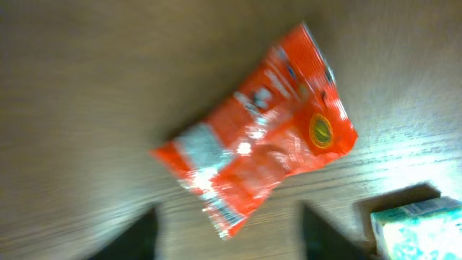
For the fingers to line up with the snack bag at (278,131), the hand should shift 37 millimeters right.
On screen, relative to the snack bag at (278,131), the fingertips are lower.
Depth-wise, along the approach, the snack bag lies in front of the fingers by 96 millimeters.
